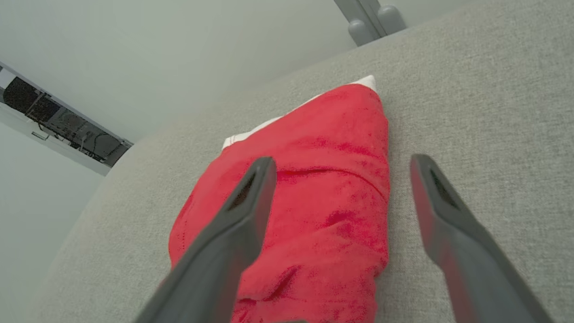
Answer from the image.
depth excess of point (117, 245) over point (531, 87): 243 mm.
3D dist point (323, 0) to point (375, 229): 573 mm.
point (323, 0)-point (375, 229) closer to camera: Point (375, 229).
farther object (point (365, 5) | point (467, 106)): Point (365, 5).
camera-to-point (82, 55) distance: 974 mm.
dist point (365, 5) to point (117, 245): 557 mm.
